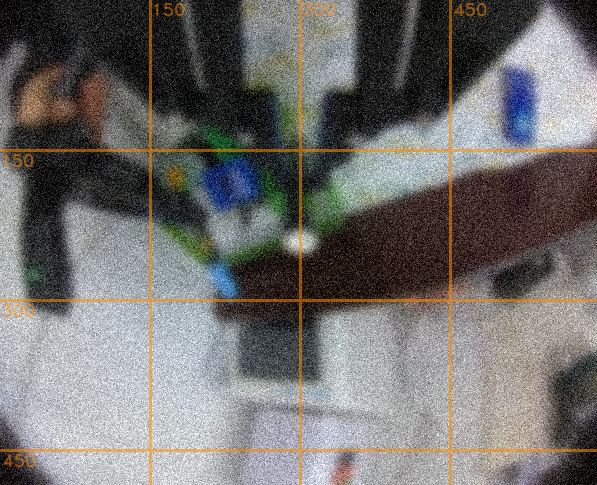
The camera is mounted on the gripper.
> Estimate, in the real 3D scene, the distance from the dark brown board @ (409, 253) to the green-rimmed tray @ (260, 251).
22.5 cm
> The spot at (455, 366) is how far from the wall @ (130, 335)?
78.7 cm
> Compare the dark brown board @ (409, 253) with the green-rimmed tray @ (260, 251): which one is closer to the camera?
the dark brown board
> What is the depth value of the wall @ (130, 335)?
25.1 cm
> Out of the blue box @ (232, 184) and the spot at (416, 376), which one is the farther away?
the spot at (416, 376)
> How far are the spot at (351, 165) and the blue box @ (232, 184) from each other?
16.2 cm
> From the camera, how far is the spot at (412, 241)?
24.0 cm
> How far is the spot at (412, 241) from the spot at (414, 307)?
55.9 cm
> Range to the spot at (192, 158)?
26.4 cm
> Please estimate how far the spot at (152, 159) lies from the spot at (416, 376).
88.3 cm
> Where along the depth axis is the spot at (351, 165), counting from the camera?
29.9 cm
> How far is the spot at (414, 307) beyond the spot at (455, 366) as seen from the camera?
19.8 cm
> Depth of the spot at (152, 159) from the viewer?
36.1 cm
